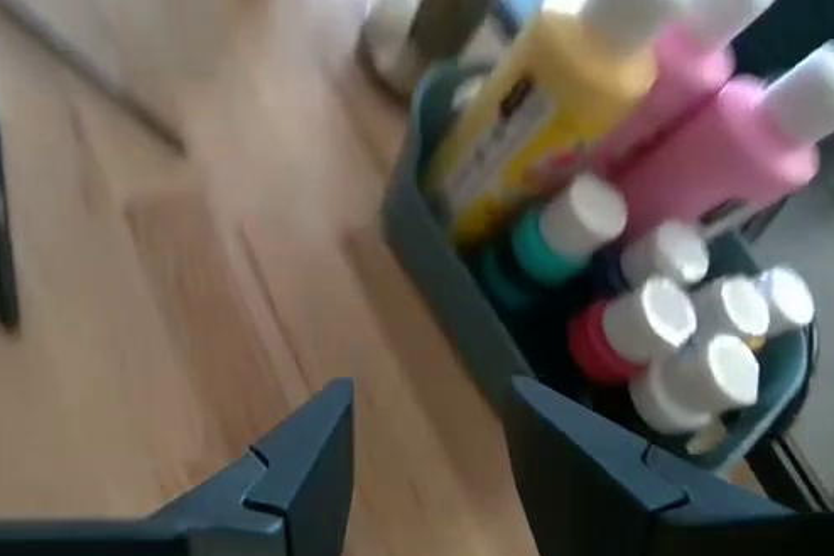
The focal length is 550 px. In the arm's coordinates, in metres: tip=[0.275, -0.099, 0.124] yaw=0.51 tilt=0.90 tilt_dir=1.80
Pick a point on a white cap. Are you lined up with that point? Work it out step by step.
White cap: at (828, 90)
Going straight down, the gripper lands at: (304, 496)
Offset right in the image: about 0.143 m
Offset up in the image: about 0.118 m
Image right, in the arm's axes = (cos(yaw), sin(yaw)) = (cos(0.51), sin(0.51)) = (0.873, 0.488)
Image up, in the arm's axes = (-sin(yaw), cos(yaw)) = (-0.488, 0.873)
Move = offset right * image right + offset up * image up = 0.143 * (0.873, 0.488) + 0.118 * (-0.488, 0.873) = (0.067, 0.173) m
Goal = tip + move = (0.275, -0.099) + (0.067, 0.173) = (0.342, 0.074) m
Length of the move = sqrt(0.067^2 + 0.173^2) = 0.186 m
Lined up (within 0.02 m)? 0.186 >= 0.02, so no
